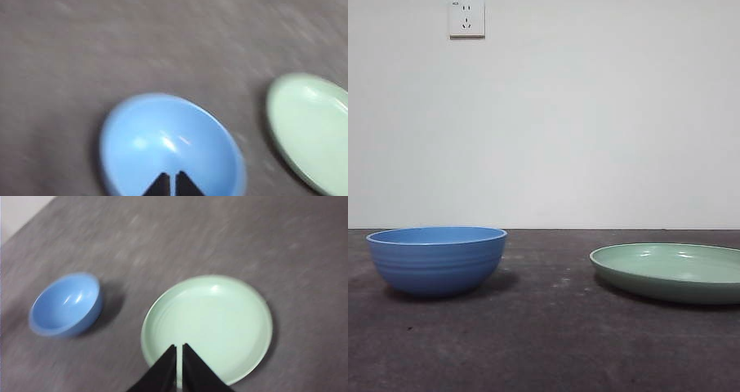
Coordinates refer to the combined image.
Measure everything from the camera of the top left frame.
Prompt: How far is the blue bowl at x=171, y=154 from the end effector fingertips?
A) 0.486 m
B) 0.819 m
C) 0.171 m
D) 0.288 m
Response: D

